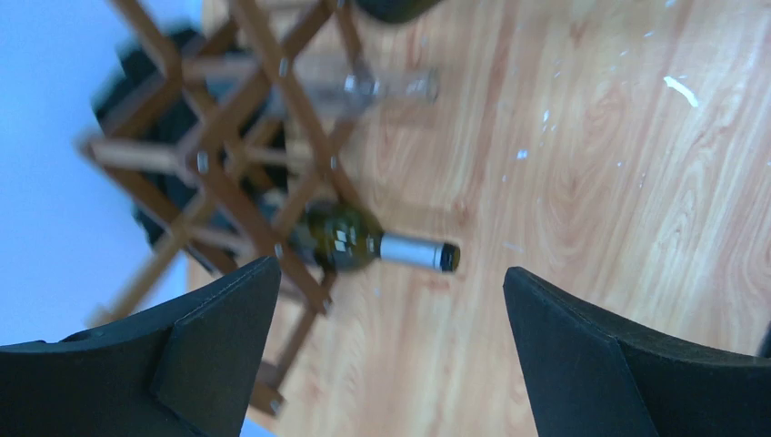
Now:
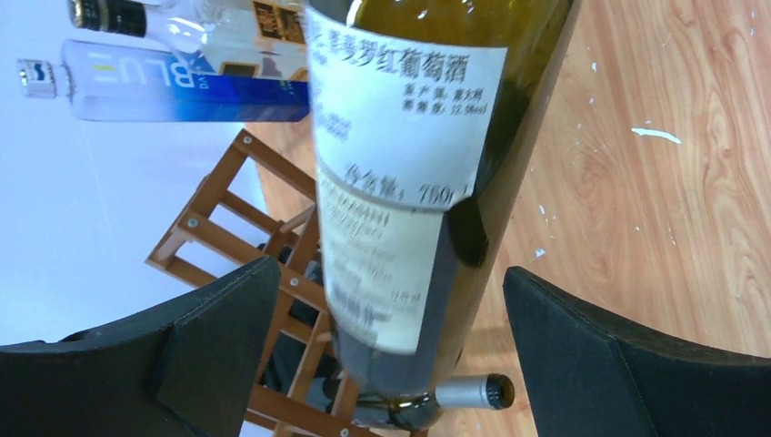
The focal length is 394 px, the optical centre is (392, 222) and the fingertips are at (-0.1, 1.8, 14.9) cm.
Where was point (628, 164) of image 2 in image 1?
[644, 106]
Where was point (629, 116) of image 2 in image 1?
[670, 65]
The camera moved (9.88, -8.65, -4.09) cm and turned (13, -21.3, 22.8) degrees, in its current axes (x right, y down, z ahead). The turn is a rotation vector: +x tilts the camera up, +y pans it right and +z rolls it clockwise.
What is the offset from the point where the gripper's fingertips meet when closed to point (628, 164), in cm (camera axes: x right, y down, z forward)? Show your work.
Match in image 1: (644, 106)
Lens distortion: small
With the camera's turn undone = (644, 106) rotated by (-13, 21.3, -22.8) degrees = (810, 30)
Parallax in x = 810 − 628 = 182 px
Pixels from centre = 810 − 392 = 418 px
Depth = (focal length × move right − pixels from centre × move ahead) / parallax = (394 × 9.88 − 418 × (-4.09)) / 182 = (3892.72 − (-1709.62)) / 182 = 5602.34 / 182 = 30.8 cm
Right of the camera ≈ 18.7 cm
Down from the camera ≈ -4.6 cm
Offset = (right, down, depth) − fingertips = (18.7, -4.6, 30.8) − (-0.1, 1.8, 14.9) = (18.8, -6.4, 15.9) cm
If I closed now, would that point be between the fingertips? no
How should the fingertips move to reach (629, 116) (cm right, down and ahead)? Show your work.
Match in image 1: (670, 65)
Lens distortion: small
With the camera's turn undone = (670, 65) rotated by (-13, 21.3, -22.8) degrees = (815, -27)
Parallax in x = 815 − 629 = 186 px
Pixels from centre = 815 − 392 = 423 px
Depth = (focal length × move right − pixels from centre × move ahead) / parallax = (394 × 9.88 − 423 × (-4.09)) / 186 = (3892.72 − (-1730.07)) / 186 = 5622.79 / 186 = 30.2 cm
Right of the camera ≈ 18.4 cm
Down from the camera ≈ -8.2 cm
Offset = (right, down, depth) − fingertips = (18.4, -8.2, 30.2) − (-0.1, 1.8, 14.9) = (18.5, -10.0, 15.3) cm
If I closed now, would that point be between the fingertips? no
